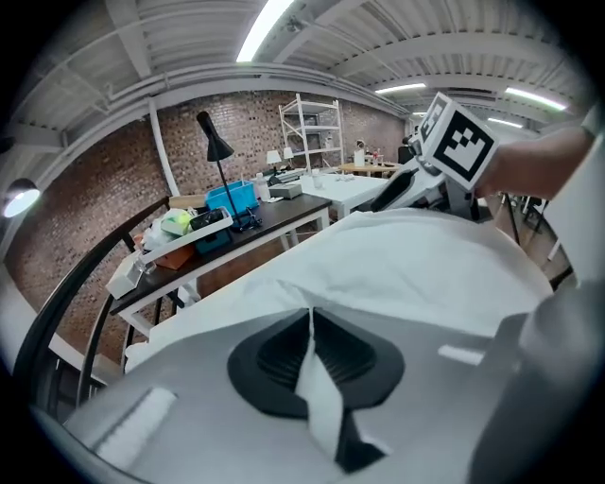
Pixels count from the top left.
What's the distance from my viewpoint to the point at (198, 217)? A rough figure will do.
=> About 0.5 m.
Guess how far the point at (260, 260) is from the lens. A rough figure will do.
=> Roughly 1.6 m from the viewpoint.
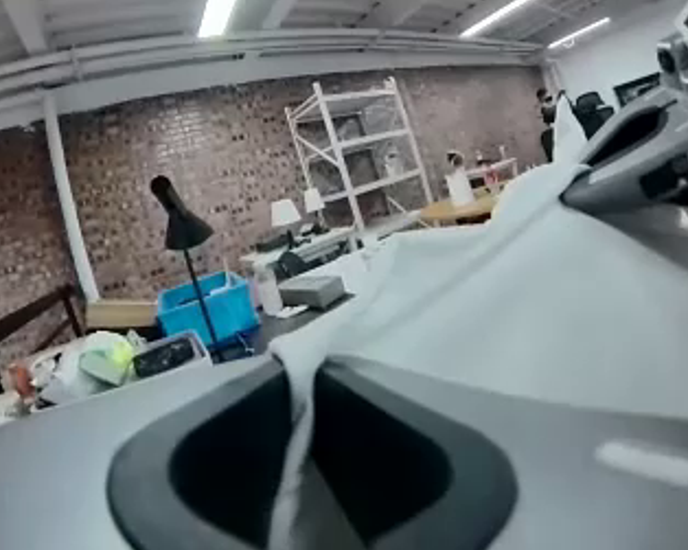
What's the distance from my viewpoint to the point at (187, 23)? A rough figure will do.
=> About 2.1 m.
Guess how far the point at (404, 141) is from the lens. A rough figure will do.
=> Roughly 3.7 m from the viewpoint.
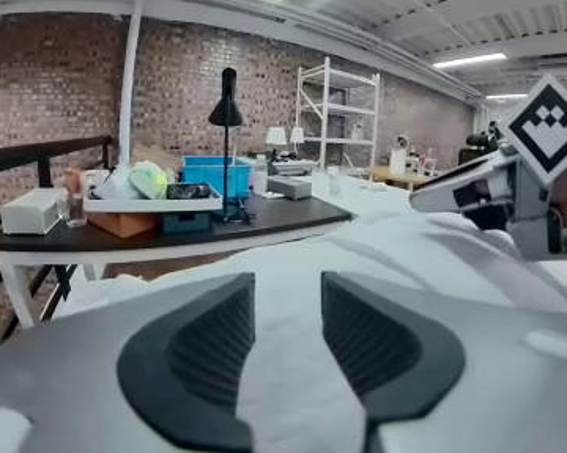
What's the distance from my viewpoint to the point at (144, 65)? A rough figure will do.
=> About 2.0 m.
Guess how far the point at (282, 79) is from the lens. A rough figure will do.
=> Roughly 2.7 m from the viewpoint.
